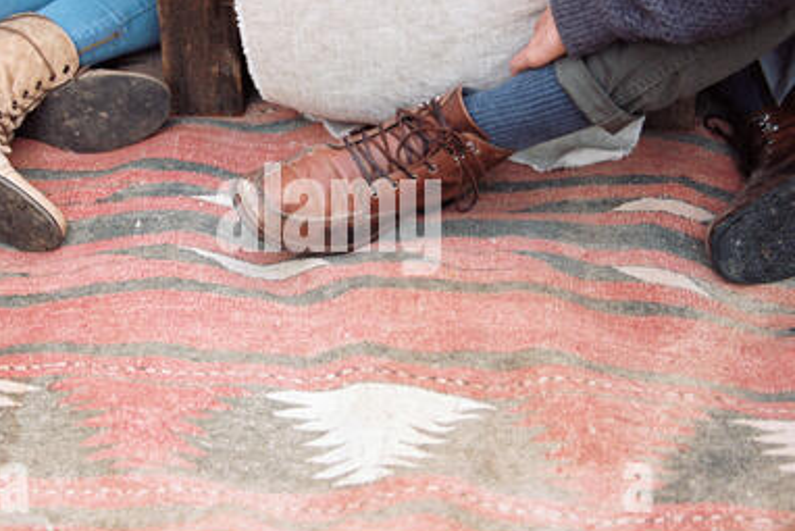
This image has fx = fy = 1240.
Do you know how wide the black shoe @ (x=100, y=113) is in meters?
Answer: The estimated width of the black shoe @ (x=100, y=113) is 0.10 m.
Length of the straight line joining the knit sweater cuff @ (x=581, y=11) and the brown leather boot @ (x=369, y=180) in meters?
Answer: The 3D distance between the knit sweater cuff @ (x=581, y=11) and the brown leather boot @ (x=369, y=180) comes to 0.29 m.
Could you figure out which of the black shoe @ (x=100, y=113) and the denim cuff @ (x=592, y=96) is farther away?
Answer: Of the two, the black shoe @ (x=100, y=113) and the denim cuff @ (x=592, y=96), the farther is the black shoe.
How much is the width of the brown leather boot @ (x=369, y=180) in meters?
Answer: The brown leather boot @ (x=369, y=180) has a width of 0.11 m.
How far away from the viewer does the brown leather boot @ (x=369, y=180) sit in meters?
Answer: From where the picture was taken, the brown leather boot @ (x=369, y=180) is about 1.36 m away.
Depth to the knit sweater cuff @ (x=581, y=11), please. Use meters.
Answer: Relative to the camera, the knit sweater cuff @ (x=581, y=11) sits at a depth of 1.25 m.
